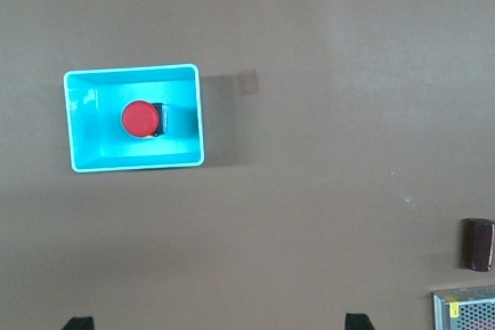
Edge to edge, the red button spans 38 mm.
